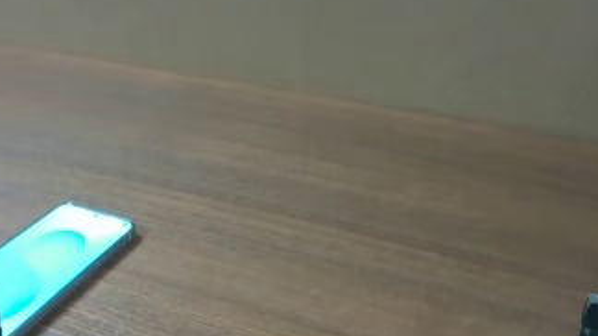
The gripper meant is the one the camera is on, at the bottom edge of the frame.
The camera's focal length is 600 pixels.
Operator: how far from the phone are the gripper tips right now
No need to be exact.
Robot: Right now, the phone is 325 mm from the gripper tips.
